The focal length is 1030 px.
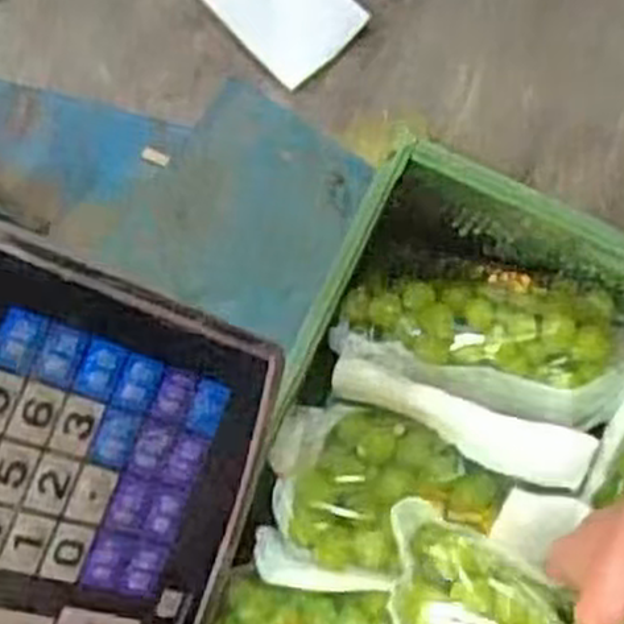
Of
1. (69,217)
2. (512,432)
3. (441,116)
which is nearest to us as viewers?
(512,432)

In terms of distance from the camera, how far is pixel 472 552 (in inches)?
29.87

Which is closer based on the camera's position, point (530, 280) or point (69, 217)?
point (530, 280)

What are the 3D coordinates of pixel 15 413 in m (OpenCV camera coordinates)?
(-0.102, 0.034, 0.365)

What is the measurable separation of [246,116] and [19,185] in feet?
0.884

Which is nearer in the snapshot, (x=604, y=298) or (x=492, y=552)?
(x=492, y=552)

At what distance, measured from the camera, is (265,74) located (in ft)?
4.919

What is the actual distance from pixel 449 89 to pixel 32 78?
0.612m

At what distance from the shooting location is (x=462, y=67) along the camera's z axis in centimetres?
152.4

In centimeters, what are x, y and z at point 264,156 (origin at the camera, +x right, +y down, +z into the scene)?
(-5.1, -16.7, 109.4)

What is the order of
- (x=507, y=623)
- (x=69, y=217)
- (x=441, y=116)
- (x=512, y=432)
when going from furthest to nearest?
(x=441, y=116) → (x=69, y=217) → (x=512, y=432) → (x=507, y=623)

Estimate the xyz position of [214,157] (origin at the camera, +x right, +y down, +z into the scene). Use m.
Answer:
(-0.104, -0.165, 1.090)

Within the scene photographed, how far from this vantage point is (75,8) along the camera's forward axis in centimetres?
146.9

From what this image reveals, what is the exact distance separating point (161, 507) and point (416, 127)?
3.736 feet

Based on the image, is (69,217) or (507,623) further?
(69,217)

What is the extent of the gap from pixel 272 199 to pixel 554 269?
0.346 meters

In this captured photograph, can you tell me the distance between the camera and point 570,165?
1.457 m

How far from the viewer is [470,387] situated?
825 mm

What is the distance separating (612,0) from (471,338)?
92.9cm

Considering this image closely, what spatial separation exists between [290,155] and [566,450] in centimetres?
45.0

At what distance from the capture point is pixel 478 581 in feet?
2.460

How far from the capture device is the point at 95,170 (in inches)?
46.24

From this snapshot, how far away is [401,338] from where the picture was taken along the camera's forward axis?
2.832 ft
